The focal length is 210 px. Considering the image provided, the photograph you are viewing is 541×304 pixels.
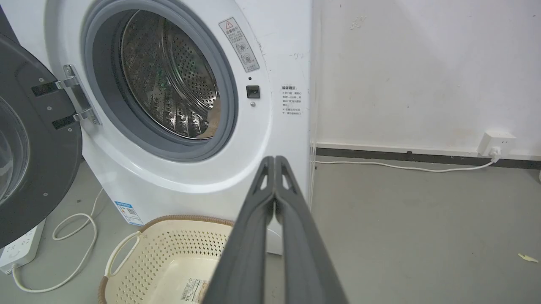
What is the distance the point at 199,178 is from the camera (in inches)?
19.86

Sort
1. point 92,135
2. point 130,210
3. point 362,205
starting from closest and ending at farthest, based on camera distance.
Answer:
point 92,135 < point 130,210 < point 362,205

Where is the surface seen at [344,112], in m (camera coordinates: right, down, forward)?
(0.315, -0.156, 0.854)

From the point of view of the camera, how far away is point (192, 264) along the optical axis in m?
0.593

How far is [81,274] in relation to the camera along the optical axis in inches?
23.46

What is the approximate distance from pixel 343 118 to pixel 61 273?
3.690 feet

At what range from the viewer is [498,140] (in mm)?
738

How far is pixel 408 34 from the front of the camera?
66.0cm

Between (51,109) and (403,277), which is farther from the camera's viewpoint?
(403,277)

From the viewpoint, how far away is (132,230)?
71.5cm

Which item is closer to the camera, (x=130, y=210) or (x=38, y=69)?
(x=38, y=69)

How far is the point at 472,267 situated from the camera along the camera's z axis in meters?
0.515

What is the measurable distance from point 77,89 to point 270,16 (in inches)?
18.29

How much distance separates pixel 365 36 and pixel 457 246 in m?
0.714

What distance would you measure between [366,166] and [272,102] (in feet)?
2.355

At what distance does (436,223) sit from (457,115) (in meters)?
0.416

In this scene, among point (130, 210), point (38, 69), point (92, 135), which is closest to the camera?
point (38, 69)

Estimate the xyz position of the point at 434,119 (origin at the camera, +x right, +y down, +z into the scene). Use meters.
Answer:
(0.637, -0.117, 0.775)

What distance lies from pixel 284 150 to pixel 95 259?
72.8 cm

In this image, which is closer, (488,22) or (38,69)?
(38,69)

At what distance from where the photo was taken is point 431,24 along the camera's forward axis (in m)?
0.629

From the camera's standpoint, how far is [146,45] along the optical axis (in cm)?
44.8

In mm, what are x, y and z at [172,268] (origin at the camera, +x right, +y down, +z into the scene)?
(-278, 343, 586)
